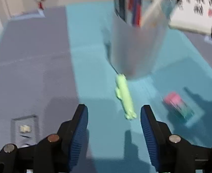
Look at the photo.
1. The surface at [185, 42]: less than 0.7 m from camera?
yes
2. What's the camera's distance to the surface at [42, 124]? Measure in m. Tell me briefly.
0.186 m.
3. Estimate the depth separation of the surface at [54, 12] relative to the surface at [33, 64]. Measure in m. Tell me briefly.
About 0.106 m.
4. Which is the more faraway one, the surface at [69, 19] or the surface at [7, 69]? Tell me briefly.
The surface at [69, 19], I'd say.
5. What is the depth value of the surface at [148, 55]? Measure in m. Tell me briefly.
Looks like 0.195 m.
